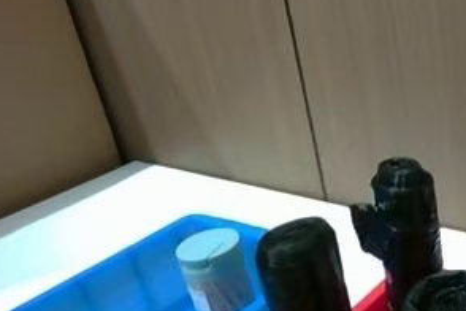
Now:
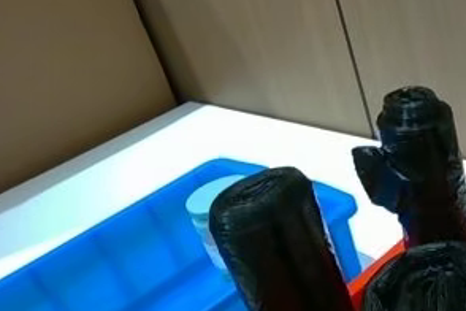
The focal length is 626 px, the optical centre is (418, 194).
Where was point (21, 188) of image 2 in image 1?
out of view
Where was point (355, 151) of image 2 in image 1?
[354, 207]
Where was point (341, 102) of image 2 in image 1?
[296, 166]
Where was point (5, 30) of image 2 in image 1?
out of view
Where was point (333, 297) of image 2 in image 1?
out of view
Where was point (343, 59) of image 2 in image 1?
[302, 128]
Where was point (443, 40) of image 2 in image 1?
[398, 116]
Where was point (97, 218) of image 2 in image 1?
[54, 269]
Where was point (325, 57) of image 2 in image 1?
[285, 125]
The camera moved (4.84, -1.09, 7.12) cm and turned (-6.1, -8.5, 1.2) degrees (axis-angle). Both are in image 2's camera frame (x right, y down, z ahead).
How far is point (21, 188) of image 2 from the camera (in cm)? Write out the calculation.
Same point in image 1: out of view, so can't triangulate
Depth by eye ~ 75.5 cm
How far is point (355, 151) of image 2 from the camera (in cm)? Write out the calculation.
Same point in image 1: (354, 207)
Lens distortion: small
Without the rotation = (354, 207) rotated by (6.1, 8.5, -1.2) degrees = (447, 141)
Shift in x = 447 - 355 = 92 px
Pixels from centre = 447 - 418 = 29 px
Depth = (focal length * move right - pixels from centre * move ahead) / shift = (626 * 4.84 - 29 * 7.12) / 92 = (3029.84 - 206.48) / 92 = 2823.36 / 92 = 30.7 cm
